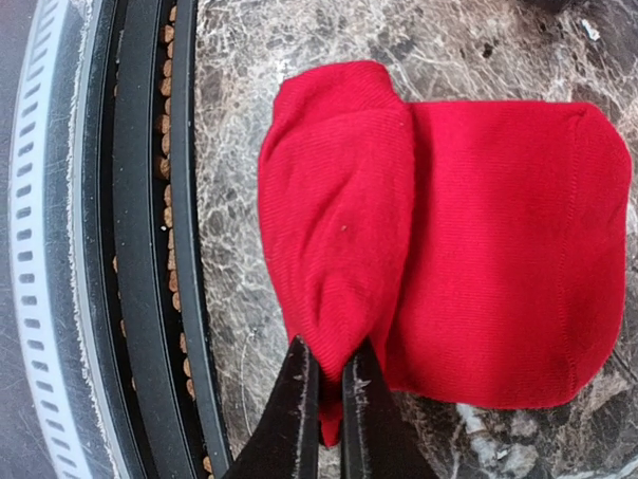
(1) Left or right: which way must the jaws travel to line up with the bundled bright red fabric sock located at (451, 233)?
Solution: right
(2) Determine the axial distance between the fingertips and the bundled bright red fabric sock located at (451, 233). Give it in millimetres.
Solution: 21
